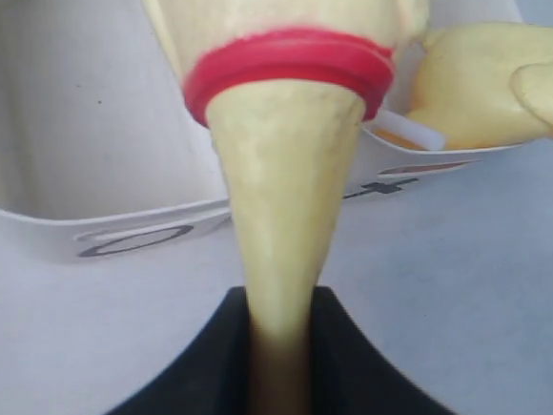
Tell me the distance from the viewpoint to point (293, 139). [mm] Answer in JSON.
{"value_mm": 98}
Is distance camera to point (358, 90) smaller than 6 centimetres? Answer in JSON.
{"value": false}
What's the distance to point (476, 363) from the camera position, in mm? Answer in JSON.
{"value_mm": 397}
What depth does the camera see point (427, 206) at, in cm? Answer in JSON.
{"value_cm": 43}
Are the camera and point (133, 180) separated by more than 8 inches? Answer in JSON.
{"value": true}
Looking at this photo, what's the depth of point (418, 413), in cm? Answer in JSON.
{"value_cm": 7}
